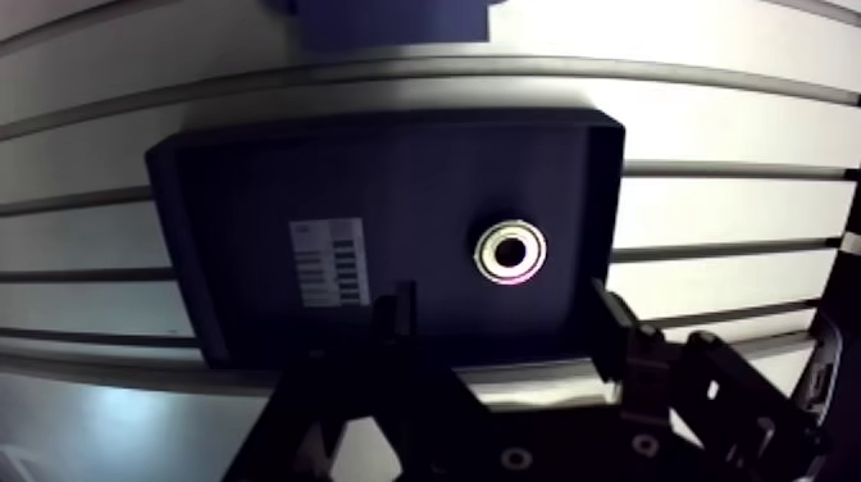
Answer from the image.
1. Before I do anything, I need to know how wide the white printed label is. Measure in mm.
Approximately 36 millimeters
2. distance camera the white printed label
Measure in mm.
Approximately 245 millimeters
